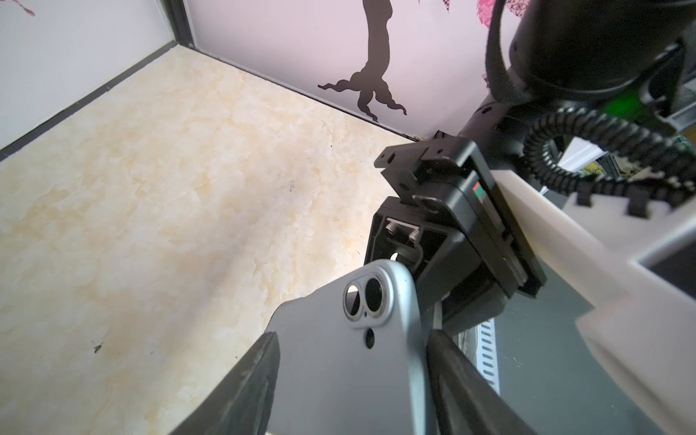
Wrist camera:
### In the wrist view, how should the gripper be shifted to sit in line with the phone located at <353, 369>? Answer in cm.
0.1 cm to the right and 1.4 cm down

